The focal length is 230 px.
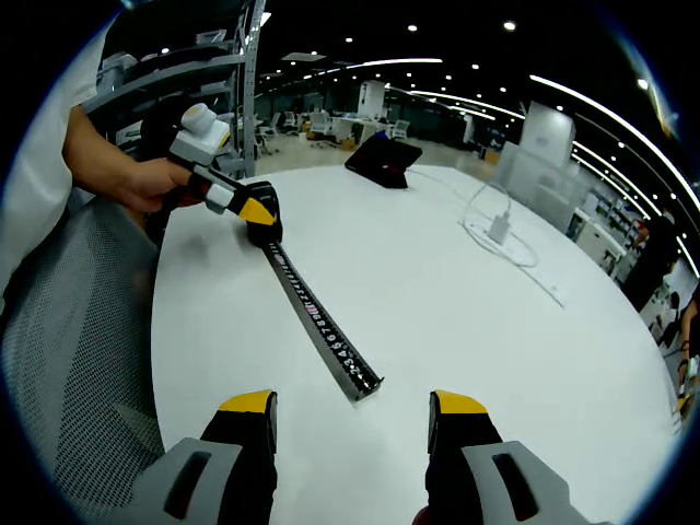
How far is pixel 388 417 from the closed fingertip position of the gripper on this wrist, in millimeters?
72

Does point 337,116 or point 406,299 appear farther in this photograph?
point 337,116

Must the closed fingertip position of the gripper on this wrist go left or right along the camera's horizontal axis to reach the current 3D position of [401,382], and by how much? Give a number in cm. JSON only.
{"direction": "right", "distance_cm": 4.0}

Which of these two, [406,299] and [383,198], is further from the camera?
[383,198]

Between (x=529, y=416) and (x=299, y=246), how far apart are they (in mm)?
372

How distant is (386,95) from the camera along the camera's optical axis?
4241 mm

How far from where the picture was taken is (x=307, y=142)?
13.187ft

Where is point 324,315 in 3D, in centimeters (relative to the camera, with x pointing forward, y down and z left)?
(23.0, 3.6, 2.9)

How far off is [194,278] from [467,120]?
646.5cm

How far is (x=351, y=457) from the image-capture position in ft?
0.46

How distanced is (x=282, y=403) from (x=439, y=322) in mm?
187

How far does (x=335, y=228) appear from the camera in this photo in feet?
1.24

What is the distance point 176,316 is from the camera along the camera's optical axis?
20.9cm

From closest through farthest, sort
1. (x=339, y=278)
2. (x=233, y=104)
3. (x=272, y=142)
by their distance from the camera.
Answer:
(x=339, y=278) → (x=233, y=104) → (x=272, y=142)

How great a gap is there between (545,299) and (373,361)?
13.52 inches

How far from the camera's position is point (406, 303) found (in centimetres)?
26.8

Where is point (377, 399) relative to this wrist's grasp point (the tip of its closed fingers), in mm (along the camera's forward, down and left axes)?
(53, 41, -17)

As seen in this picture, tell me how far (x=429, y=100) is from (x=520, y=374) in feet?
21.18

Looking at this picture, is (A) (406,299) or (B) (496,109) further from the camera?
(B) (496,109)

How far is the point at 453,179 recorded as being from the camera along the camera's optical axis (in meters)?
0.77

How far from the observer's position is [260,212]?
0.28 meters

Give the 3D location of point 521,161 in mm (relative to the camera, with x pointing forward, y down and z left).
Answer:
(793, -575, -815)

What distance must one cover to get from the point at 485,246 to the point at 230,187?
450mm

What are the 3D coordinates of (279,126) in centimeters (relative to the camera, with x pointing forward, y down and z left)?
(424.5, -350.0, 168.1)

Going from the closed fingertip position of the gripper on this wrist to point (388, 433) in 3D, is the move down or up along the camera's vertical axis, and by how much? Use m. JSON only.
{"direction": "down", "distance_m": 0.063}

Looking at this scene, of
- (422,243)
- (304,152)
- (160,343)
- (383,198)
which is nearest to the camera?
(160,343)

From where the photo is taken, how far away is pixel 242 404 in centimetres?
8.4
